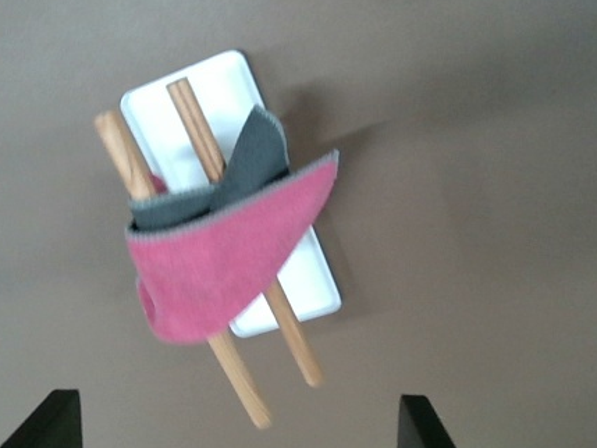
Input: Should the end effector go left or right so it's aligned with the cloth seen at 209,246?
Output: left
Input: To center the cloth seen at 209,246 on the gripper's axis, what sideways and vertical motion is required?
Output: left: 1.1 in, up: 1.3 in
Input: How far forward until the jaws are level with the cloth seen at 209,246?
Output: 6.4 in
